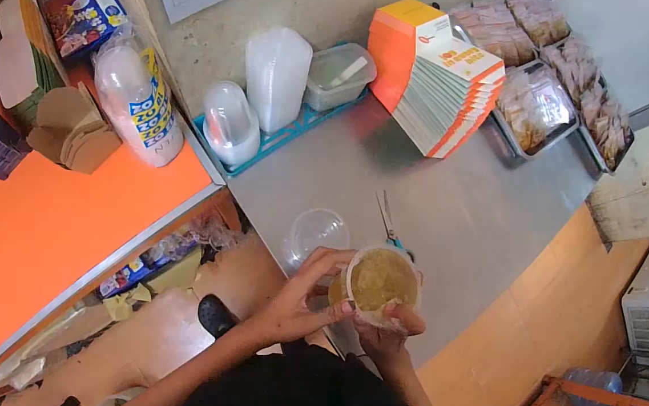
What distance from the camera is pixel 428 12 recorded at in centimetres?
55.3

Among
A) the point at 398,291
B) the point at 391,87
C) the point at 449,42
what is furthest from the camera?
the point at 391,87

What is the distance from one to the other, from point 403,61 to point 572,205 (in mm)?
594

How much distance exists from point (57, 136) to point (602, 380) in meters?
2.420

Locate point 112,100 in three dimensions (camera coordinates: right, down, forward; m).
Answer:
(-0.284, -0.147, 0.401)

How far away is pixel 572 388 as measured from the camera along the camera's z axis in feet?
4.340

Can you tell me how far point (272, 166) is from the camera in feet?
2.177

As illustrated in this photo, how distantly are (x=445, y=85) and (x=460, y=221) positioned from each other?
0.918 feet

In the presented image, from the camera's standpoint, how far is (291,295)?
377 millimetres

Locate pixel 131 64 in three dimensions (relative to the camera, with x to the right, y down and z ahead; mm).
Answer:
(-239, -183, 373)

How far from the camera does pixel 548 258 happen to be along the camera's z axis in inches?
62.24

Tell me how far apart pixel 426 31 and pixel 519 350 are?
1.583 m

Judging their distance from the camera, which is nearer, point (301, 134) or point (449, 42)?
point (449, 42)

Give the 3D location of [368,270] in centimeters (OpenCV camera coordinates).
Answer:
(4.6, 7.1, 36.3)

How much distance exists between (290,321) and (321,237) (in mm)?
251

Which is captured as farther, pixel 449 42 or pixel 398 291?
pixel 449 42

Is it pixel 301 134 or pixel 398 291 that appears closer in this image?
pixel 398 291

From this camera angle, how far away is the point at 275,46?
1.491 ft

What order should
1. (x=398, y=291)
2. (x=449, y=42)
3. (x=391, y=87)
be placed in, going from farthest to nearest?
(x=391, y=87)
(x=449, y=42)
(x=398, y=291)

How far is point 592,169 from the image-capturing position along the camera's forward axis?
82.8cm

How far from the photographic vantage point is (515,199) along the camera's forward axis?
2.301ft

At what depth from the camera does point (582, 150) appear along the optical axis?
0.812 m

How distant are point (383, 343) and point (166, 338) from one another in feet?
3.690
